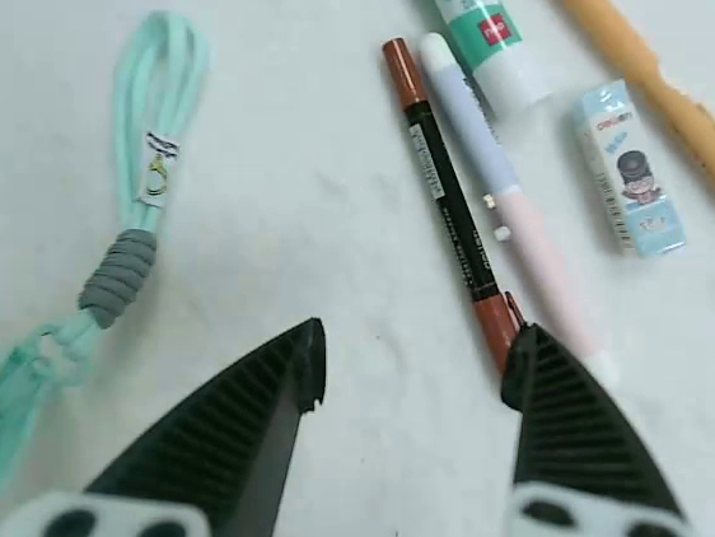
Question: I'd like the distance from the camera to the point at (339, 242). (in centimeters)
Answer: 22

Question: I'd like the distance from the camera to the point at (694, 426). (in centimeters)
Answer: 21

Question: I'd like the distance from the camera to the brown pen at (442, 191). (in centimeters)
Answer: 21

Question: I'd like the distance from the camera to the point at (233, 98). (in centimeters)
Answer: 22

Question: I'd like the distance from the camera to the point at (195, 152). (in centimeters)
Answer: 22

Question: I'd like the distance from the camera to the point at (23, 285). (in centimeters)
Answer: 23

